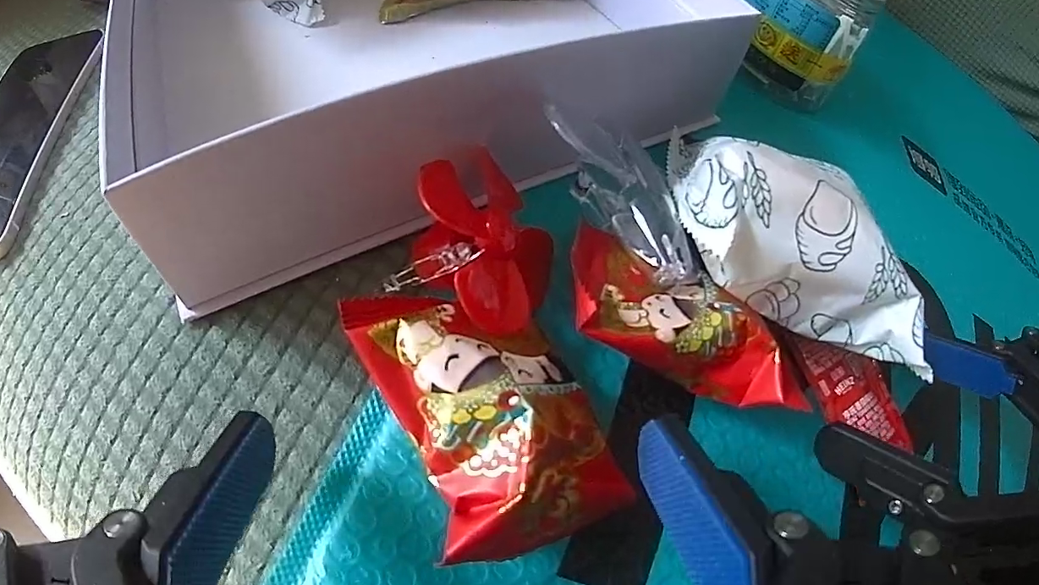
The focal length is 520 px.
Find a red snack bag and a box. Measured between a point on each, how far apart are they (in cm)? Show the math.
Red snack bag: pixel (500, 423), depth ≈ 10.8 cm
Box: pixel (265, 148), depth ≈ 11.0 cm
Offset in the image plane ≈ 8.0 cm
Depth offset = 11.0 − 10.8 = 0.2 cm
Distance = √(offset in the image plane² + depth offset²) = √(8.0² + 0.2²) = 8.0 cm
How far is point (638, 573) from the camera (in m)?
0.11
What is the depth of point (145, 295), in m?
0.15
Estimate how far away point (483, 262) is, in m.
0.13
